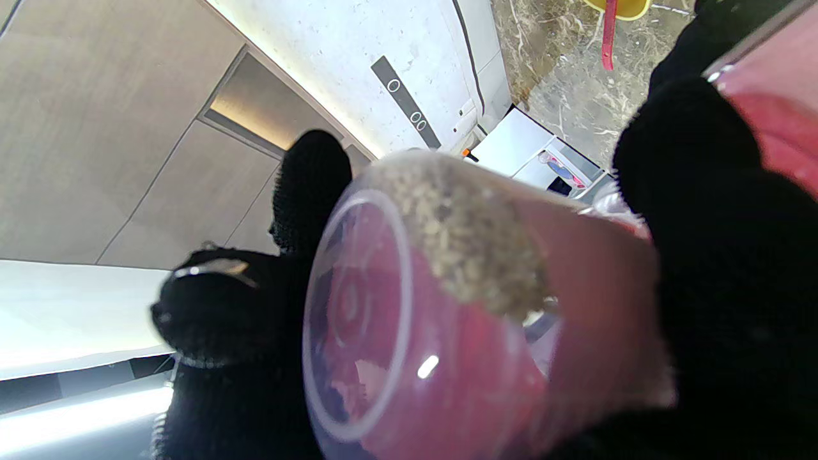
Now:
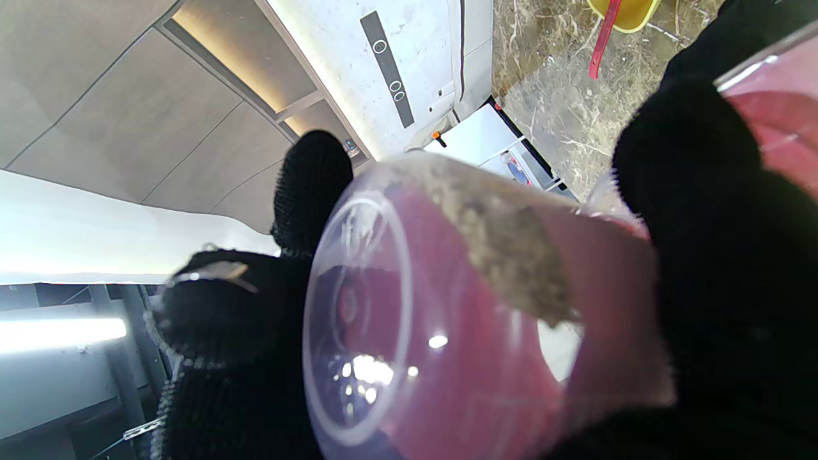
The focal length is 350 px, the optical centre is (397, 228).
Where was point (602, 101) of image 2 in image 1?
[626, 87]
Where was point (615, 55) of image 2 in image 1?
[628, 41]
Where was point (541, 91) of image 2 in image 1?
[562, 90]
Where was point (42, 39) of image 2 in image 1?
[110, 150]
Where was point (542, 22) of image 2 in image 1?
[546, 26]
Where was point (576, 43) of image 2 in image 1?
[585, 38]
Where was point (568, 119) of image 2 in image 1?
[596, 111]
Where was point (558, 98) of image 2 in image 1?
[580, 92]
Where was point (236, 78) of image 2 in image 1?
[271, 145]
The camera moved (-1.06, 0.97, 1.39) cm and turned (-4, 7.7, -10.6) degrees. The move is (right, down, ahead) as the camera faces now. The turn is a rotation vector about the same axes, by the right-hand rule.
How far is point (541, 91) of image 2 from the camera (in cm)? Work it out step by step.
Match in image 1: (562, 90)
Lens distortion: small
With the camera's turn undone = (562, 90) rotated by (4, -7.7, 10.6) degrees = (535, 98)
Parallax in y = 98 - 91 = 7 px, too small to triangulate
Estimated depth ≈ 89.1 cm
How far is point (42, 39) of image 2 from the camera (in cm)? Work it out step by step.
Match in image 1: (110, 150)
Lens distortion: too large to triangulate
Estimated depth ≈ 52.6 cm
